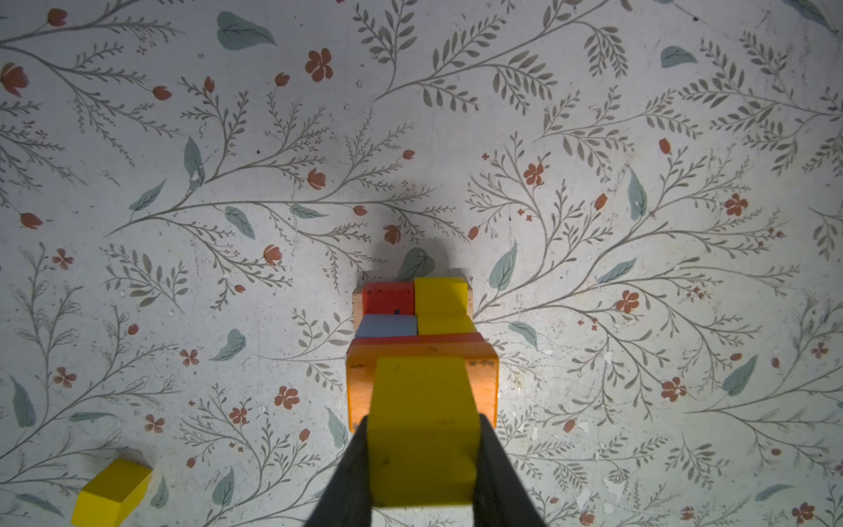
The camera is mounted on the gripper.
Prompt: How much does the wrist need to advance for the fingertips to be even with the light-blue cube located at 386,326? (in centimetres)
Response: Approx. 5.8cm.

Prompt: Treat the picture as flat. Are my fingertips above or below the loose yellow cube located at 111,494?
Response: Above.

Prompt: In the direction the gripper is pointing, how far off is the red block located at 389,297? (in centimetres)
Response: Approx. 8.0cm.

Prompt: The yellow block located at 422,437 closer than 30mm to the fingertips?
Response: Yes.

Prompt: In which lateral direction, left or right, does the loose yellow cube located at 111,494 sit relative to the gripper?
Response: Left.

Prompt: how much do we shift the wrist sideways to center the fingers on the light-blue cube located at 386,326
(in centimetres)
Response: 1.6cm left.

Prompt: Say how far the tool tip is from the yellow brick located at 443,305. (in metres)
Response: Approx. 0.079m.

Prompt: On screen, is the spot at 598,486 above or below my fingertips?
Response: Below.

